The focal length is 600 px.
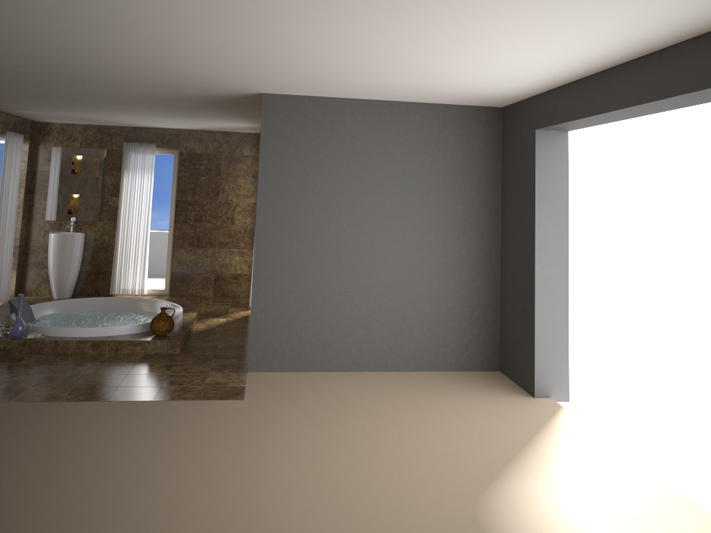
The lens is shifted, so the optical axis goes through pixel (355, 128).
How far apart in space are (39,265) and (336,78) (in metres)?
6.37

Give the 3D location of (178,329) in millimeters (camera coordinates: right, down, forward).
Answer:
(-1852, 2105, 6290)

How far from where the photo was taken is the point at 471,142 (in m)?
5.81

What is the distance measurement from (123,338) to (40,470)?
2541mm

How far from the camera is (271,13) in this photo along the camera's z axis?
3.10 metres

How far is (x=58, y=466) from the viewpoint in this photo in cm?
339

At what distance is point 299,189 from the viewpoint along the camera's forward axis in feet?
18.1

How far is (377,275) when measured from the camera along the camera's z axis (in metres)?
5.55

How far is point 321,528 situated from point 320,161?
3.17 metres

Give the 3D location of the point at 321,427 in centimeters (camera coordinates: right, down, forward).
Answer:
(-24, 204, 411)

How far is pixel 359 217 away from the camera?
5580 mm

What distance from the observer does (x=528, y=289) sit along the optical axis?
510 cm

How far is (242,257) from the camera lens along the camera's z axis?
9089 millimetres

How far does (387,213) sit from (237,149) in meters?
4.23

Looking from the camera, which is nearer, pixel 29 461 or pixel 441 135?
pixel 29 461

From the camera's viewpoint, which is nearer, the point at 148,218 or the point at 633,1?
the point at 633,1

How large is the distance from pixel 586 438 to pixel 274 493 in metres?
2.19

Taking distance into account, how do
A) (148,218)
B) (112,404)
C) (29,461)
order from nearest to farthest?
(29,461), (112,404), (148,218)

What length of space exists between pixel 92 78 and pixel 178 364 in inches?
105

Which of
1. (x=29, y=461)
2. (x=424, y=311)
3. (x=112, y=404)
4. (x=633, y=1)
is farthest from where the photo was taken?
(x=424, y=311)

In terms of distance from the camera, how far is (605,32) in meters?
3.23

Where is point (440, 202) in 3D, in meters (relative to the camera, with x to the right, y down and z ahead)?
(0.81, 0.70, 5.71)
